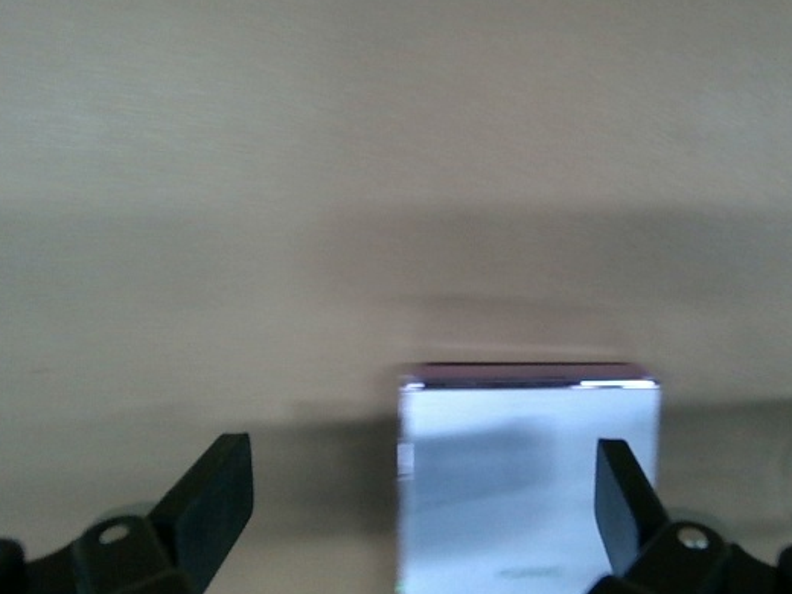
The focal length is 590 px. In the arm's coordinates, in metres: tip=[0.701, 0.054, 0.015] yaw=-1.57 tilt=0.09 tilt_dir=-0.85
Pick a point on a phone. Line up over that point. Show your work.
Phone: at (526, 482)
Going straight down, the gripper lands at: (429, 443)
Offset right in the image ≈ 0.028 m
Offset up in the image ≈ -0.013 m
Image right, in the arm's axes = (cos(yaw), sin(yaw)) = (cos(-1.57), sin(-1.57)) = (0.001, -1.000)
Image up, in the arm's axes = (-sin(yaw), cos(yaw)) = (1.000, 0.001)
Move = offset right × image right + offset up × image up = 0.028 × (0.001, -1.000) + (-0.013) × (1.000, 0.001) = (-0.013, -0.028) m
New position = tip + move = (0.701, 0.054) + (-0.013, -0.028) = (0.688, 0.026) m
Length of the move = √((-0.013)² + (-0.028)²) = 0.031 m
Lined up before the move (within 0.02 m)? 0.031 ≥ 0.02, so no
